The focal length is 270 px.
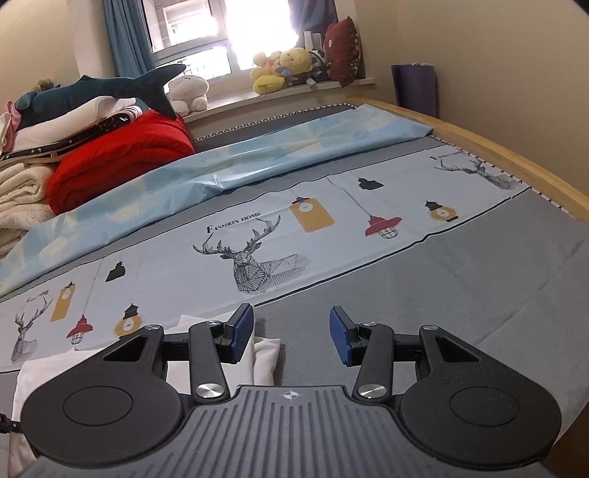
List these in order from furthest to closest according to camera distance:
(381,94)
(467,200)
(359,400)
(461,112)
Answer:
(381,94) > (461,112) > (467,200) > (359,400)

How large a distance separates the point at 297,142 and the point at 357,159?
0.757 ft

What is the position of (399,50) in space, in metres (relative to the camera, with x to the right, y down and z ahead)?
(0.595, -1.086, 1.150)

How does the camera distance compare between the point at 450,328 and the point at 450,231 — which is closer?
the point at 450,328

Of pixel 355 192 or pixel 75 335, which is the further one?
pixel 355 192

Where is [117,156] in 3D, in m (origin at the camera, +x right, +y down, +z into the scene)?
(-0.561, -0.294, 0.725)

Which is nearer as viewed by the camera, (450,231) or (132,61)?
(450,231)

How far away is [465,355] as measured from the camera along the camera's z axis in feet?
0.23

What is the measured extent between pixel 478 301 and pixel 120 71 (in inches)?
84.89

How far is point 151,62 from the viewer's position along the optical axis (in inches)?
56.69

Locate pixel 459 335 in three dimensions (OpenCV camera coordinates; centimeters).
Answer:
(20.8, 10.9, 28.5)

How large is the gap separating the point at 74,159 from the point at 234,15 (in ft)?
5.71

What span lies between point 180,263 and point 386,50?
1.45m

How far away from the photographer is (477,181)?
0.54 meters

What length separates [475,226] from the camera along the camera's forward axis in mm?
429

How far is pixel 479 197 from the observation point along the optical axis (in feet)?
1.61

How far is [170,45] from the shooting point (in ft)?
5.18

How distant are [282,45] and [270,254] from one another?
6.756 feet

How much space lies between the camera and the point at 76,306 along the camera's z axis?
47.2 cm

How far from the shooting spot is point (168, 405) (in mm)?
50

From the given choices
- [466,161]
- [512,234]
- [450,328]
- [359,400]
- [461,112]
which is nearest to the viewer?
[359,400]

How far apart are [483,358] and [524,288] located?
37.6cm

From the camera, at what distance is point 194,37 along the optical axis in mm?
1598
